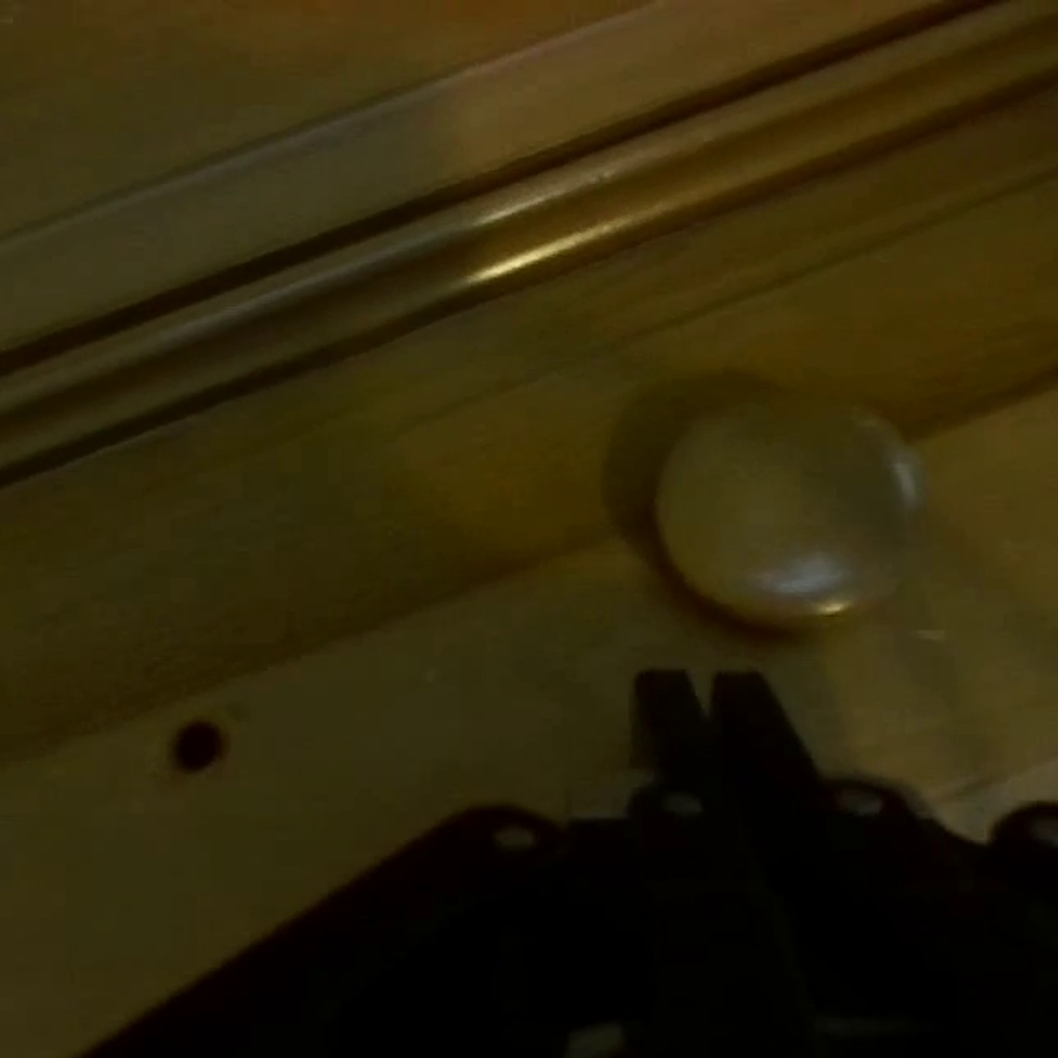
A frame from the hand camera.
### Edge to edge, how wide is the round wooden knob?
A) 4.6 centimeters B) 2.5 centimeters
A)

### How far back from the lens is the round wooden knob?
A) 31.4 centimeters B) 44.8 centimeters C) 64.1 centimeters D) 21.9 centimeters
D)

